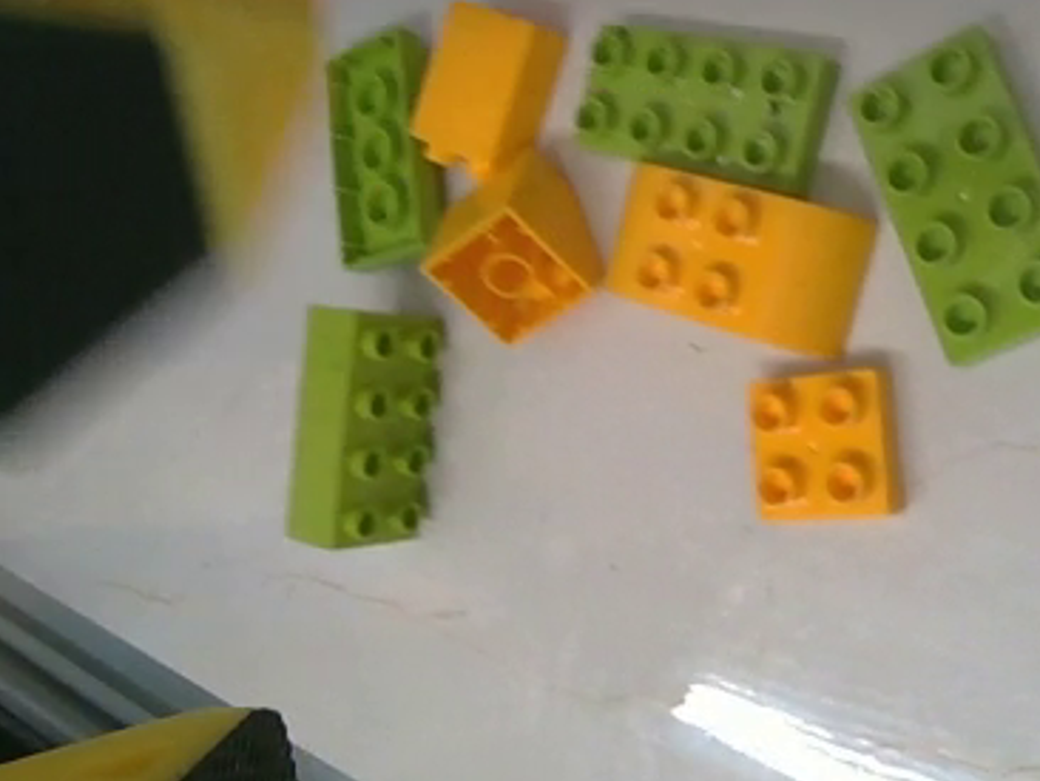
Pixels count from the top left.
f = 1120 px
Pulling a string tight with the green brick located at (723, 109) as the anchor and the lime green lego located at (1001, 274) as the far end, which way does it stretch in the image, right or left? Return JSON.
=> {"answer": "right"}
If the camera panned right, would the green brick located at (723, 109)'s distance from the centre of the view grow? Return JSON.
=> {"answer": "no"}
Pushed sideways the short way to the frame's border, which border does the lime green lego located at (1001, 274) hit, left or right? Return JSON.
=> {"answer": "right"}
Panning which way, right or left, would be sensible if you want the small orange brick located at (825, 438) centred in the shot? Return JSON.
=> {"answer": "right"}
A card covers exactly one half of the image, right or left. Which half must it be if the small orange brick located at (825, 438) is showing? Return JSON.
=> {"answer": "left"}
